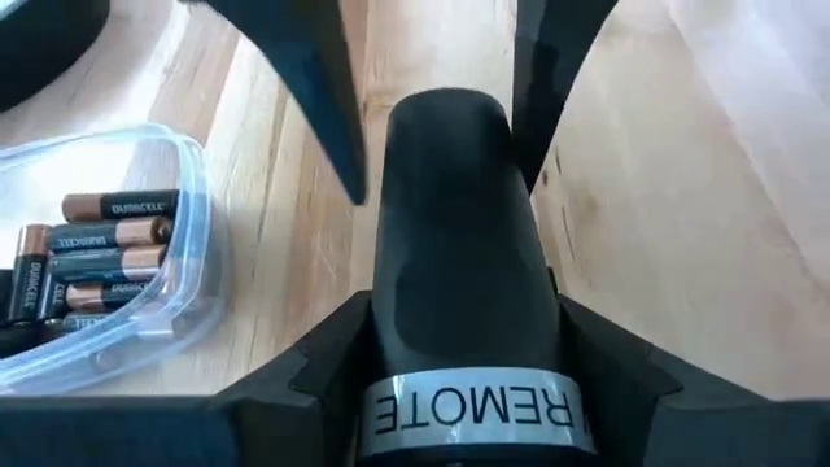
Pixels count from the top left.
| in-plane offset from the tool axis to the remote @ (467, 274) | Right 0cm; up 2cm |
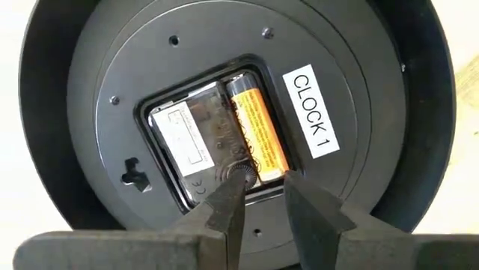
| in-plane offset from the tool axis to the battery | Left 0cm; up 2cm |
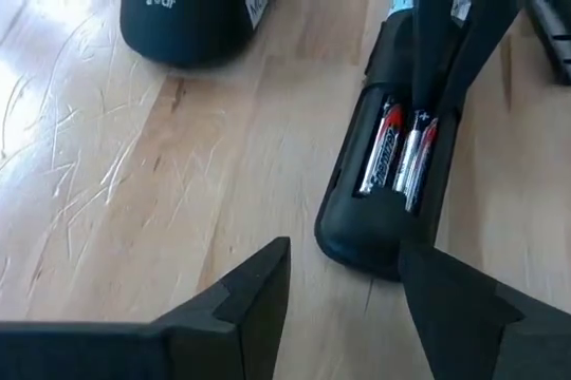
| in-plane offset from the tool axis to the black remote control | Right 2cm; up 2cm |
